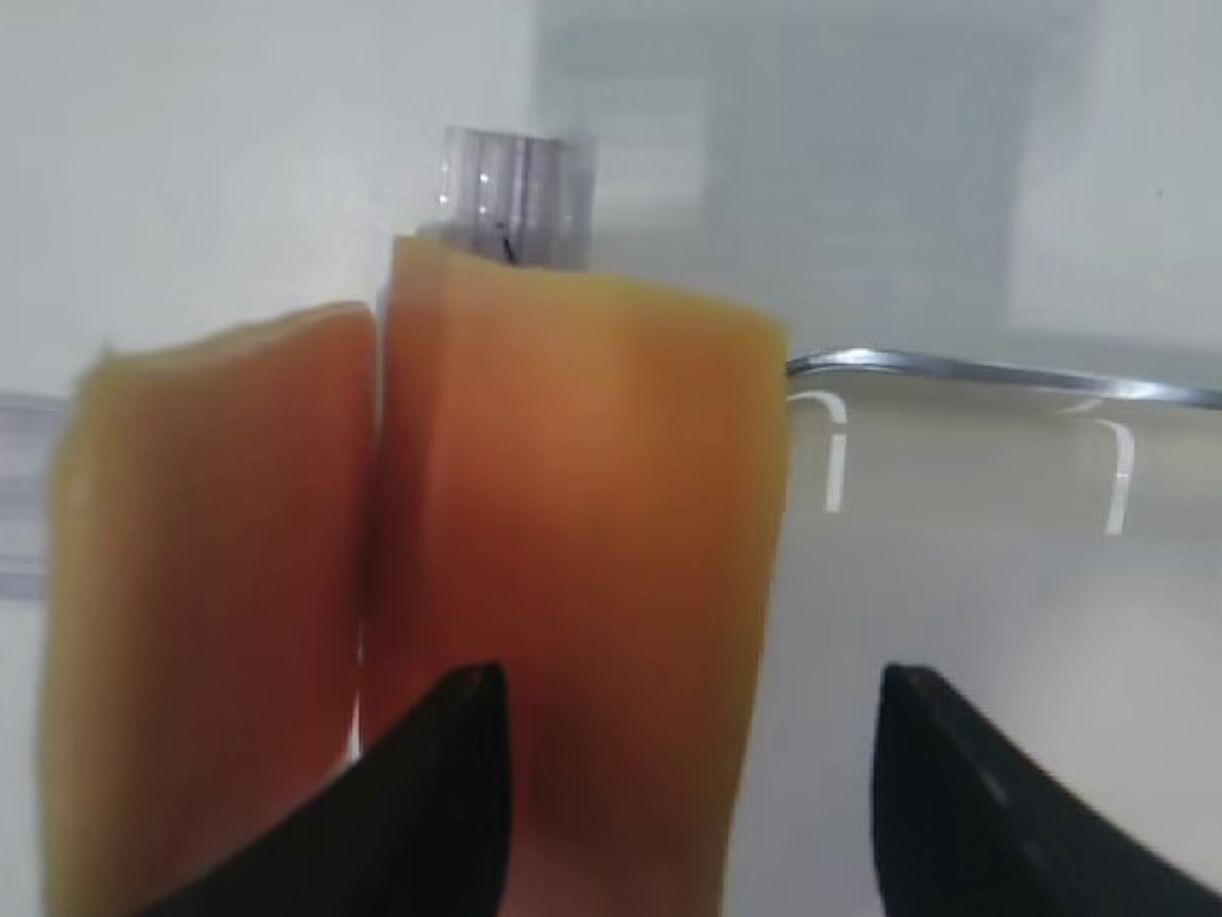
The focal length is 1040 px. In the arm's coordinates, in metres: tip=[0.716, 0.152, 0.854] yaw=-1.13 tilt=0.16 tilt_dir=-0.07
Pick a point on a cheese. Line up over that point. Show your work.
Cheese: pixel (567, 620)
Where the gripper would land: (694, 706)
Offset right in the picture: about -0.014 m
Offset up in the picture: about 0.012 m
Picture right, in the arm's axes = (cos(yaw), sin(yaw)) = (cos(-1.13), sin(-1.13)) = (0.427, -0.904)
Picture up, in the arm's axes = (-sin(yaw), cos(yaw)) = (0.904, 0.427)
Move = offset right * picture right + offset up * picture up = -0.014 * (0.427, -0.904) + 0.012 * (0.904, 0.427) = (0.005, 0.018) m
Goal = tip + move = (0.716, 0.152) + (0.005, 0.018) = (0.721, 0.170) m
Length of the move = sqrt(0.005^2 + 0.018^2) = 0.019 m
Lined up already (within 0.02 m)? 0.019 < 0.02, so yes
